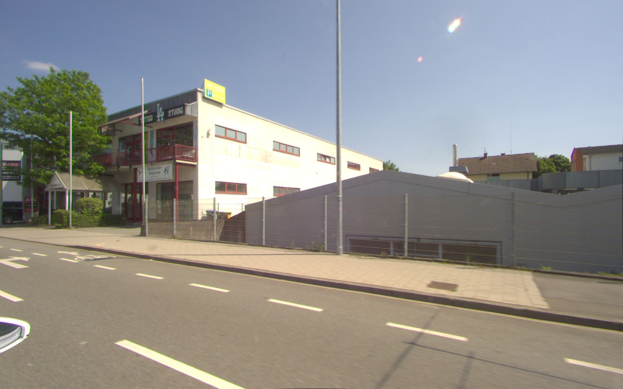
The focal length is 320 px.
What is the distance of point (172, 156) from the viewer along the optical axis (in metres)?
22.0

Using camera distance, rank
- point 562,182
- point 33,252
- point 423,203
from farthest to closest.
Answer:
point 562,182
point 423,203
point 33,252

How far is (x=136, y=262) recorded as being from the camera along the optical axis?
28.8 feet

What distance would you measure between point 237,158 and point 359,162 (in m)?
24.0

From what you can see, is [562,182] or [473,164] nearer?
[562,182]

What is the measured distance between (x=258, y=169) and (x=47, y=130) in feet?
47.1

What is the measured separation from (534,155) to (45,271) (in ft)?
240

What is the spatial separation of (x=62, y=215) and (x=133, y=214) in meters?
6.21

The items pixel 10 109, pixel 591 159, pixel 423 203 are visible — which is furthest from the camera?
pixel 591 159

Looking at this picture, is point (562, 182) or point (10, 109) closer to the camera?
point (562, 182)

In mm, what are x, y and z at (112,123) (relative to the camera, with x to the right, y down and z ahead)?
(-14863, -5509, 23683)

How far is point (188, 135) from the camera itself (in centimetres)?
2719

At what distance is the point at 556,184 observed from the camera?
16127 mm

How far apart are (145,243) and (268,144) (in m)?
17.4

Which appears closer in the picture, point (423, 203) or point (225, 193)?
point (423, 203)

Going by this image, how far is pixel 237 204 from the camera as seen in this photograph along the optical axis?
24.8m

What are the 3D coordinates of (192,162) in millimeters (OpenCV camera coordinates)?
(-8014, -2438, 21393)

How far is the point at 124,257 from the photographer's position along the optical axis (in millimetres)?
9627

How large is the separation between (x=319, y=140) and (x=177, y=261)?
2843 centimetres

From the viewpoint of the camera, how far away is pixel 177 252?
997 centimetres

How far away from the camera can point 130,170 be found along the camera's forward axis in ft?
83.9

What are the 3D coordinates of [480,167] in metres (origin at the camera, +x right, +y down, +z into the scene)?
(33.01, -6.20, 62.36)

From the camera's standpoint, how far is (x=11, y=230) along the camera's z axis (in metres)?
18.8
